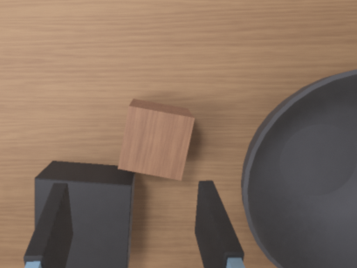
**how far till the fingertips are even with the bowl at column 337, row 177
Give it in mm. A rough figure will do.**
138

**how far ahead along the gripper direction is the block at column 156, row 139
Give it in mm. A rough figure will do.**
115

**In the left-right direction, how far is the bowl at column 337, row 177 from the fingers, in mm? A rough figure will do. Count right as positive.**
180

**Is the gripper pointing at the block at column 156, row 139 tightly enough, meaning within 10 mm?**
No.

